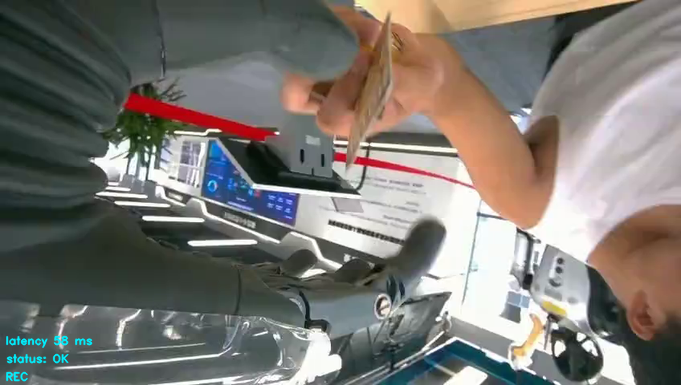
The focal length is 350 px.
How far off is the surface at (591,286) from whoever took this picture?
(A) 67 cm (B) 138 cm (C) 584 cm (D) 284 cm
(B)
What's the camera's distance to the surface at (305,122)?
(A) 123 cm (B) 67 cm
(A)
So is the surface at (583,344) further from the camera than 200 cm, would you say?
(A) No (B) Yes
(A)
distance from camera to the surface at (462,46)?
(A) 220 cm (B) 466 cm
(A)
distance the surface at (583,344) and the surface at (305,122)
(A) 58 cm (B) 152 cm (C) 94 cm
(B)
